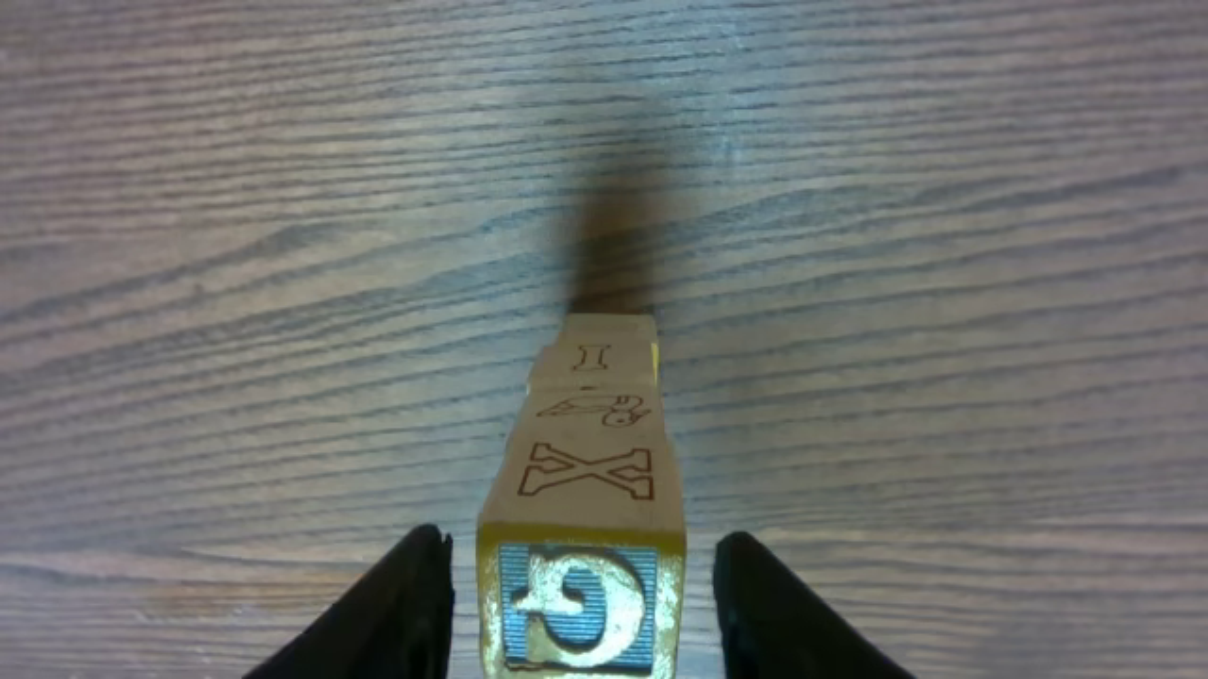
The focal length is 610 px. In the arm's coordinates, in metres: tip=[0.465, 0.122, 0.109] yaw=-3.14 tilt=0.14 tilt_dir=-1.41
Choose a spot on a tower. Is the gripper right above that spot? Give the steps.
Tower: pixel (589, 453)
Where the gripper would land: (597, 561)
Error right in the picture ≈ -0.002 m
Error up in the picture ≈ 0.011 m
Picture right, in the arm's axes = (cos(yaw), sin(yaw)) = (cos(-3.14), sin(-3.14)) = (-1.000, -0.002)
Picture up, in the arm's axes = (-sin(yaw), cos(yaw)) = (0.002, -1.000)
Move = error right × picture right + error up × picture up = -0.002 × (-1.000, -0.002) + 0.011 × (0.002, -1.000) = (0.002, -0.011) m
New position = tip + move = (0.465, 0.122) + (0.002, -0.011) = (0.467, 0.111) m
Distance to move = √(0.002² + (-0.011)²) = 0.011 m
Lined up (within 0.02 m)? 0.011 < 0.02, so yes
